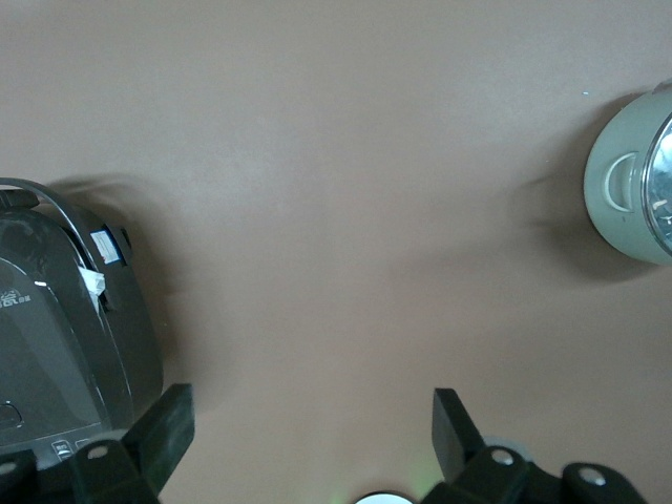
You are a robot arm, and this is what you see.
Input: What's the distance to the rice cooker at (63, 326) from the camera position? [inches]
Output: Around 19.4 inches
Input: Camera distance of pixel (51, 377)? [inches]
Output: Around 20.0 inches
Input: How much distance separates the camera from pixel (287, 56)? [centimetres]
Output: Around 57.6 centimetres
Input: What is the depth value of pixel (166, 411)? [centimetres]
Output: Around 13.2 centimetres
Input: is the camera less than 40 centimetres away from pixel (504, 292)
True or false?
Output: False
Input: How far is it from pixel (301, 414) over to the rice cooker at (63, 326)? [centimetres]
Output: Around 37.0 centimetres
